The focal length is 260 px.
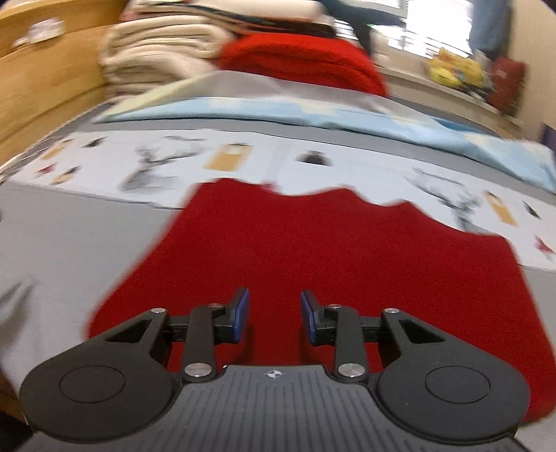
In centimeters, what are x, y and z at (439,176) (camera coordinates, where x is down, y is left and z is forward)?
(-13.3, -37.6, 50.2)

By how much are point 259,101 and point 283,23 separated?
0.344 m

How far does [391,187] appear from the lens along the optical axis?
0.447m

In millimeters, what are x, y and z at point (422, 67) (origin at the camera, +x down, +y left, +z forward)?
(-1275, -1127, 1462)

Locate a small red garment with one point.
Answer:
(312,249)

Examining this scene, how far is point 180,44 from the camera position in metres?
0.737

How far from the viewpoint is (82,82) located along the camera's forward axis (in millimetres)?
756

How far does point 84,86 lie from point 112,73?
144 mm

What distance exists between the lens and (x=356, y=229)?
0.320 metres

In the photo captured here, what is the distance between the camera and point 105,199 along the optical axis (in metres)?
0.390

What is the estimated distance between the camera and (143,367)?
0.177ft

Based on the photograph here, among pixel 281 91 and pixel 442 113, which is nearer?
pixel 281 91

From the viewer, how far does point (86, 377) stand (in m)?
0.045

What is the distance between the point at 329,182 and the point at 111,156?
1.632ft

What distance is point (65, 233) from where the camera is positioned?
0.321 meters

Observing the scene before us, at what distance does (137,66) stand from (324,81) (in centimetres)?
73.5

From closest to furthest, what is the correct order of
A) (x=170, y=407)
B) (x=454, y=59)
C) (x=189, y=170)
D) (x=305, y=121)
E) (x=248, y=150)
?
(x=170, y=407) < (x=189, y=170) < (x=248, y=150) < (x=305, y=121) < (x=454, y=59)

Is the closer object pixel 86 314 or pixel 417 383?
pixel 417 383
